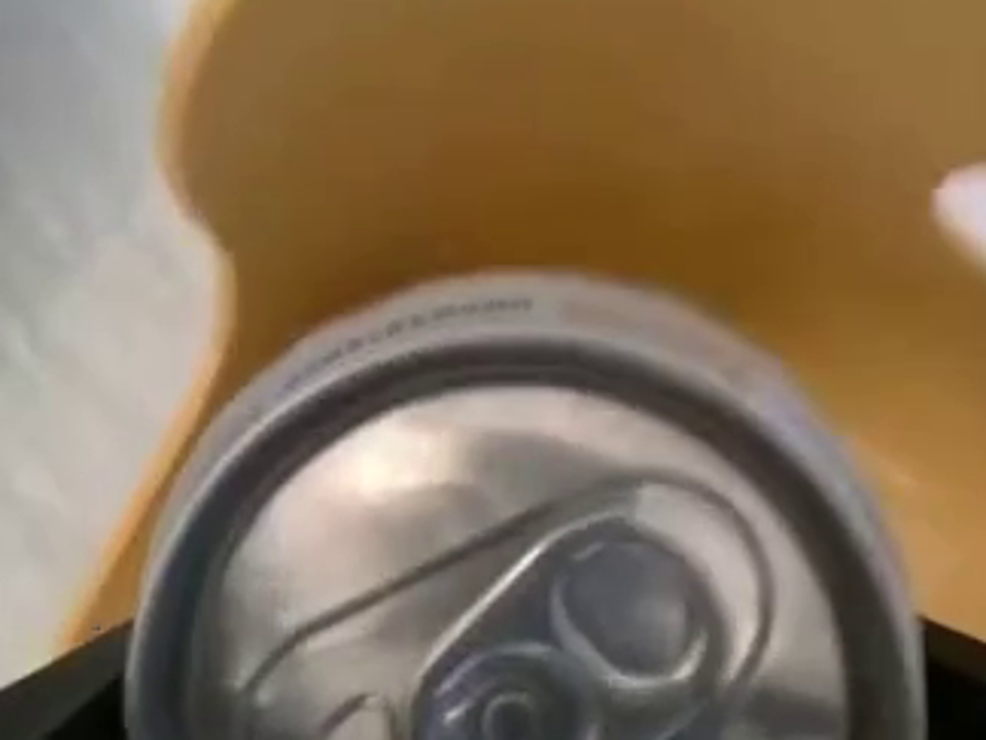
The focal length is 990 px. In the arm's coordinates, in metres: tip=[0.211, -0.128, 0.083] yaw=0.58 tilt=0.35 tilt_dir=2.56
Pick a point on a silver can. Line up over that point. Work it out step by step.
Silver can: pixel (518, 665)
Where the gripper would land: (535, 668)
Error right in the image ≈ 0.000 m
Error up in the image ≈ 0.008 m
Image right, in the arm's axes = (cos(yaw), sin(yaw)) = (cos(0.58), sin(0.58)) = (0.836, 0.548)
Image up, in the arm's axes = (-sin(yaw), cos(yaw)) = (-0.548, 0.836)
Move = error right × image right + error up × image up = 0.000 × (0.836, 0.548) + 0.008 × (-0.548, 0.836) = (-0.004, 0.007) m
Target = tip + move = (0.211, -0.128) + (-0.004, 0.007) = (0.207, -0.121) m
Length of the move = √((-0.004)² + 0.007²) = 0.008 m
Already lined up (within 0.02 m)? 0.008 < 0.02, so yes
